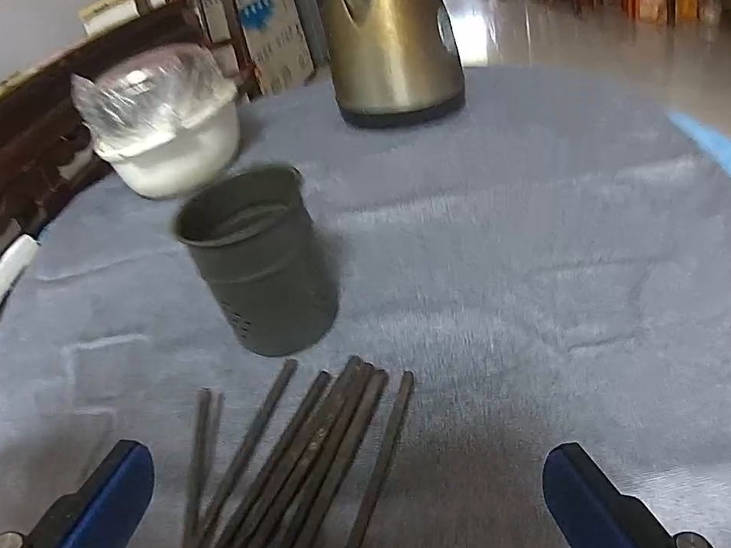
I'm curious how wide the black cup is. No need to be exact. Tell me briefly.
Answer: About 7 centimeters across.
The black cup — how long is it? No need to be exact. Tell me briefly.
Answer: 12 centimeters end to end.
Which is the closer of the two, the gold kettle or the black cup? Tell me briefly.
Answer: The black cup, it seems.
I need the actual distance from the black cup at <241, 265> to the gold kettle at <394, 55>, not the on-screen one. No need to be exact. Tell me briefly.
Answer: About 32 centimeters apart.
